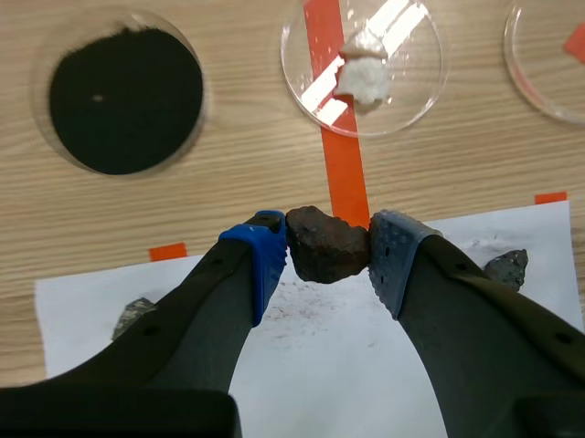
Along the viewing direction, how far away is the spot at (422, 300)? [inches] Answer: 4.3in.
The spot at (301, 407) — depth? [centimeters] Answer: Around 19.6cm.
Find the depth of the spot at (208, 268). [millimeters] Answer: It's 101mm away.
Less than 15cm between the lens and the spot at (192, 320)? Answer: yes
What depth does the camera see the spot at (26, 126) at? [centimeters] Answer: About 19.4cm.
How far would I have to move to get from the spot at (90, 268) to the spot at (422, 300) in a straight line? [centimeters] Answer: 17.3cm
